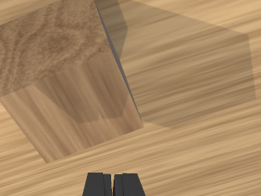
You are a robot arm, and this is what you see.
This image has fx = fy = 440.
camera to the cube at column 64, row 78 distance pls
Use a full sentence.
Seen from the camera, the cube at column 64, row 78 lies at a depth of 12.4 centimeters.
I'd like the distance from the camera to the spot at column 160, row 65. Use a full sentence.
The camera is separated from the spot at column 160, row 65 by 17.9 centimeters.
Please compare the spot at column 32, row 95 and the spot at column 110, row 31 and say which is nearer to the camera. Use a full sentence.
Of the spot at column 32, row 95 and the spot at column 110, row 31, the one in front from the camera's view is the spot at column 32, row 95.
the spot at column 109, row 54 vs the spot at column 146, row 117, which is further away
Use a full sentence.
Comparing the spot at column 146, row 117 and the spot at column 109, row 54, the more distant object is the spot at column 146, row 117.
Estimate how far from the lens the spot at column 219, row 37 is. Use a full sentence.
The spot at column 219, row 37 has a depth from the camera of 17.6 centimeters.
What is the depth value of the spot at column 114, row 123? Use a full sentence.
From where the picture was taken, the spot at column 114, row 123 is about 14.2 centimeters away.
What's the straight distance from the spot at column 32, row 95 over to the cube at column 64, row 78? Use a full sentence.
As the crow flies, the spot at column 32, row 95 to the cube at column 64, row 78 is 1.1 centimeters.
